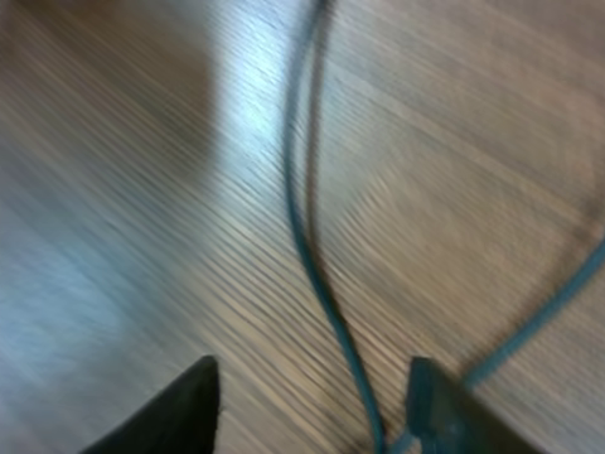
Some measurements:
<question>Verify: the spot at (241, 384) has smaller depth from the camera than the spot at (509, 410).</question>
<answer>No</answer>
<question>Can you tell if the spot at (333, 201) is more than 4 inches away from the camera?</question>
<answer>Yes</answer>
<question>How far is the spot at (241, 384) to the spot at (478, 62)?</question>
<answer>Approximately 5.4 inches</answer>
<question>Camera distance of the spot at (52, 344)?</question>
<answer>Approximately 6.7 inches</answer>
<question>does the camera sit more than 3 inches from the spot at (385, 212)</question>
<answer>Yes</answer>
